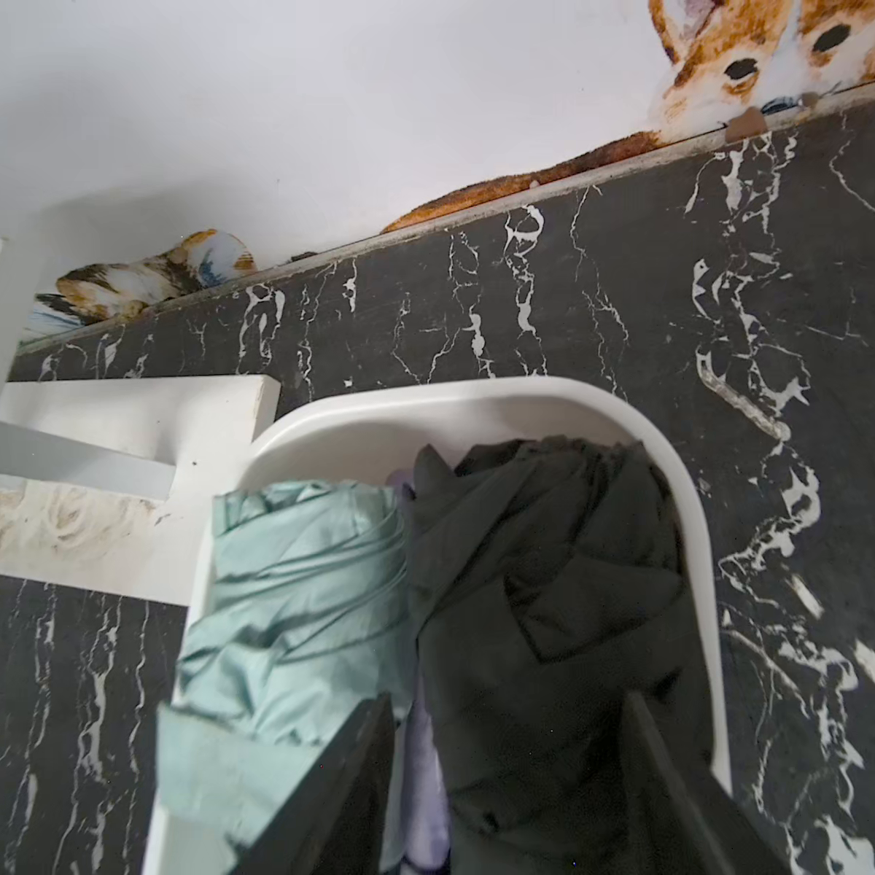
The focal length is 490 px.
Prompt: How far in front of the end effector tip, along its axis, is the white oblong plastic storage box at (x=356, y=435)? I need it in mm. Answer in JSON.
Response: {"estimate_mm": 100}

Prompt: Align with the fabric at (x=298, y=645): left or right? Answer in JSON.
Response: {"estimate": "left"}

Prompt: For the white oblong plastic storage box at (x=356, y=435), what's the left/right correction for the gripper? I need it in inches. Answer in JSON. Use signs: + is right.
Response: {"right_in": -2.3}

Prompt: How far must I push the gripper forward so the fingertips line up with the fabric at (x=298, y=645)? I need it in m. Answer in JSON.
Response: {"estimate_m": 0.033}

